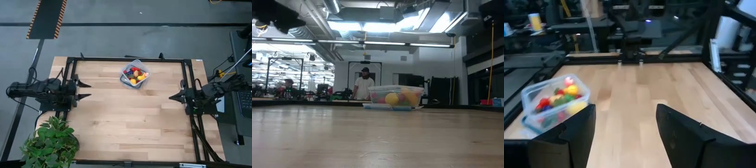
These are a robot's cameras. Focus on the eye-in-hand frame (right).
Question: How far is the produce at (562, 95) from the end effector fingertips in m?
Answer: 0.376

